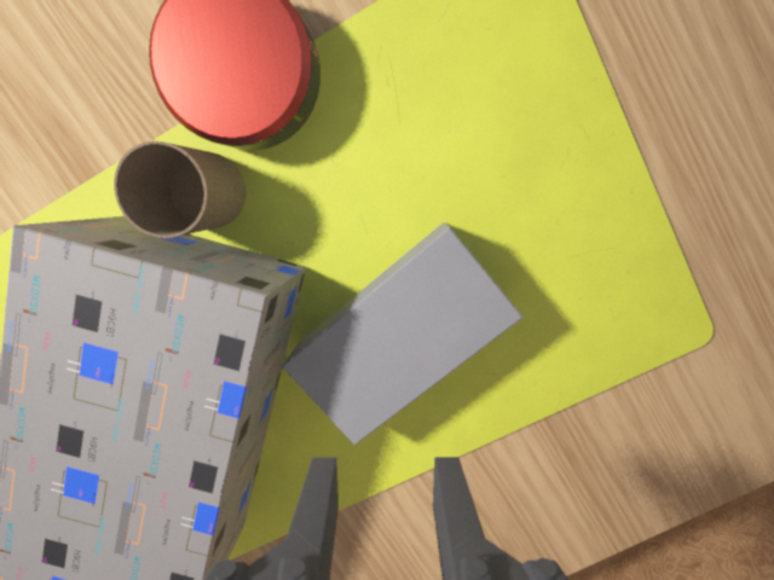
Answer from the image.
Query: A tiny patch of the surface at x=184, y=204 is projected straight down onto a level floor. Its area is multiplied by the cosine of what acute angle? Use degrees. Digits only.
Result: 1
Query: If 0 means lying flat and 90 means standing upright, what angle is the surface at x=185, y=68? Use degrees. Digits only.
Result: 0
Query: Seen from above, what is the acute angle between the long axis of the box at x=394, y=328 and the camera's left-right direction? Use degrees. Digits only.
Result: 40
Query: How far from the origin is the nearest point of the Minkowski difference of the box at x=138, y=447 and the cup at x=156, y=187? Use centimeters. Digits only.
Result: 0.6
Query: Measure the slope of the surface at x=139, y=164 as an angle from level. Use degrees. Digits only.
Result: 90
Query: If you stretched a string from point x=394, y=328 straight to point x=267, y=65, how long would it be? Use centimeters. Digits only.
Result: 15.1
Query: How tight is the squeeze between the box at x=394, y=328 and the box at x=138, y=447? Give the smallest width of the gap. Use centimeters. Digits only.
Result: 0.6
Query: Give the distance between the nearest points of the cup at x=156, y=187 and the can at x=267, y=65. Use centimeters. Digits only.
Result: 0.6
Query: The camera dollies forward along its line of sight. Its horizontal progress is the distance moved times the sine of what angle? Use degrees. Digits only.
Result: 12
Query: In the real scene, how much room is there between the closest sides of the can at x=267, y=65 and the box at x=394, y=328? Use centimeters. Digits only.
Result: 9.6
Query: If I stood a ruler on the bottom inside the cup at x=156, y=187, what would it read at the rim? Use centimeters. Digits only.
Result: 5.2
